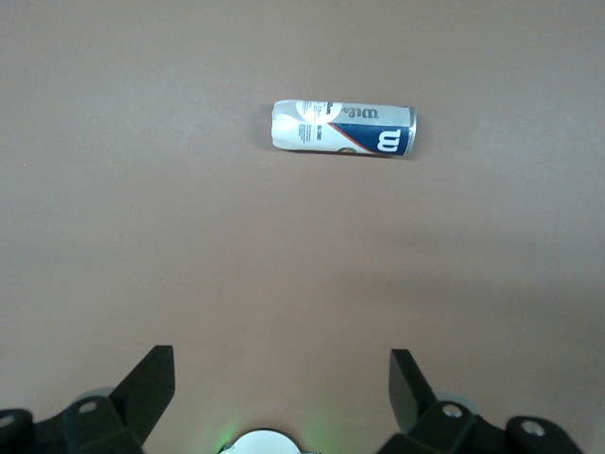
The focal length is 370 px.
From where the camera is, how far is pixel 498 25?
0.58m

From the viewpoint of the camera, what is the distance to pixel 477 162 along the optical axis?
0.62 m

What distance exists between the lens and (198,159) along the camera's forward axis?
0.63 m

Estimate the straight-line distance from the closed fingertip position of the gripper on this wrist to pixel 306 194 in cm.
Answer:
48.8

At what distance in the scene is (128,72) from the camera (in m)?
0.61

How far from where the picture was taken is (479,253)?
64.6cm

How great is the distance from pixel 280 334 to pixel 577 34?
2.311ft

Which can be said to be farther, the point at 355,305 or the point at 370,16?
the point at 355,305

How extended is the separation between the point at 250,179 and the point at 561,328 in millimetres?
626

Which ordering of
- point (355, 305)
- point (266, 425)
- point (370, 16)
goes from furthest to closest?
point (266, 425) > point (355, 305) > point (370, 16)

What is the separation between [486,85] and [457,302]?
37.5 centimetres

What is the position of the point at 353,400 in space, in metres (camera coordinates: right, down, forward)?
(0.091, 0.325, 0.701)

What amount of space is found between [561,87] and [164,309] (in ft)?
2.58

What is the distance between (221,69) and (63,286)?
48.7 cm

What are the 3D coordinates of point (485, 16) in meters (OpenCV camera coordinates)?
(0.287, -0.343, 0.580)

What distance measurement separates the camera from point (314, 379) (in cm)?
69.5

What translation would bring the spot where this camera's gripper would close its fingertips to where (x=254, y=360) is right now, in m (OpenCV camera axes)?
(-0.086, 0.183, 0.527)

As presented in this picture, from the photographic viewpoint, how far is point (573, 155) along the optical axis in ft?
2.01

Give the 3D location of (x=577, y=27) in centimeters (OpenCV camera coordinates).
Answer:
(43.2, -32.3, 58.0)

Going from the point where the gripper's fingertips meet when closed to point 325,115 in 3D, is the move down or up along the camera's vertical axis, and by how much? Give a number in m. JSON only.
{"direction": "up", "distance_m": 0.233}

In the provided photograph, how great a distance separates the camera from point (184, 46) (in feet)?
1.96

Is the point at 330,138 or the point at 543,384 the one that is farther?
the point at 543,384

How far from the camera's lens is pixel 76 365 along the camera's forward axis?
2.302 feet

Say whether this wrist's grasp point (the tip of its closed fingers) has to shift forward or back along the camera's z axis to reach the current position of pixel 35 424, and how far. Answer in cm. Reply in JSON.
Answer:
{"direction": "back", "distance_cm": 6.1}

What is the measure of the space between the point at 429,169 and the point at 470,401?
44.7cm

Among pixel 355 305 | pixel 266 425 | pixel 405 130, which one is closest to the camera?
pixel 405 130

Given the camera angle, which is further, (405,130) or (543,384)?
(543,384)
